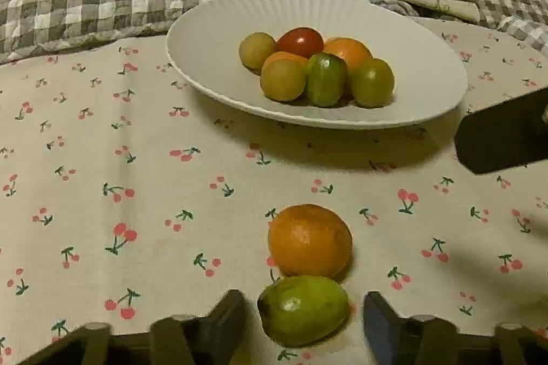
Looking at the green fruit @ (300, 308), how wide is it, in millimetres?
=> 35
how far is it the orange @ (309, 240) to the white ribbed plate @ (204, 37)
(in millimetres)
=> 189
